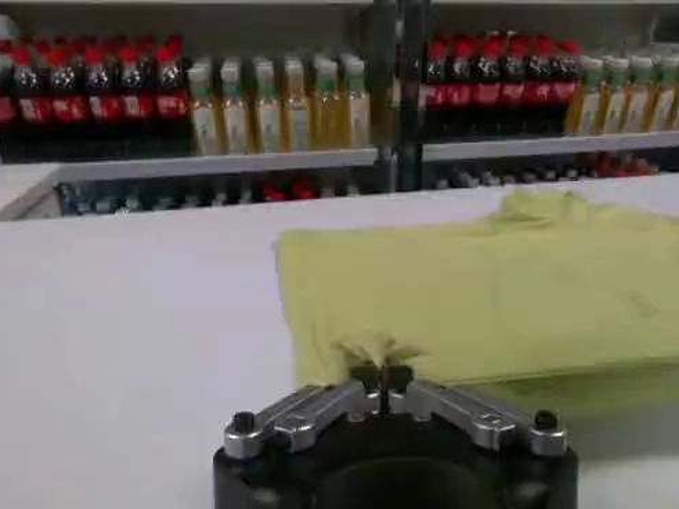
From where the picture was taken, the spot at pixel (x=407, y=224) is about 56.4 cm away.
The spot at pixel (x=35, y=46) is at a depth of 105.0 cm.
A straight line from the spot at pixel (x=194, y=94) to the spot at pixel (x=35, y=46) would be 37.9 cm long.
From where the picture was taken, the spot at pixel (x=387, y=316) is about 38.4 cm away.
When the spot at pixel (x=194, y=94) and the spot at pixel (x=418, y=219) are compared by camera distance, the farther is the spot at pixel (x=194, y=94).
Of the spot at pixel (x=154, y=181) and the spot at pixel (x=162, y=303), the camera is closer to the spot at pixel (x=162, y=303).
